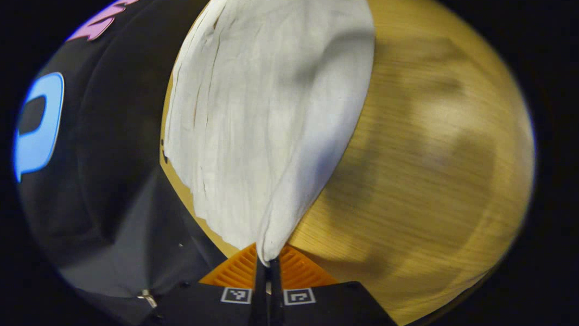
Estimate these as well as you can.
Q1. Is pixel (344, 189) at a shallower depth than pixel (145, 169)?
A1. yes

Q2. Distance of pixel (137, 232) from camera < 80 cm?
A2. yes

Q3. Which is the closer of the two, pixel (169, 268) or pixel (379, 152)?
A3. pixel (379, 152)

Q4. Tell me if pixel (184, 251) is nearer to the camera than 20 cm.
A4. no

Q5. Depth reading at pixel (345, 211) in cm?
A5. 9.0 cm

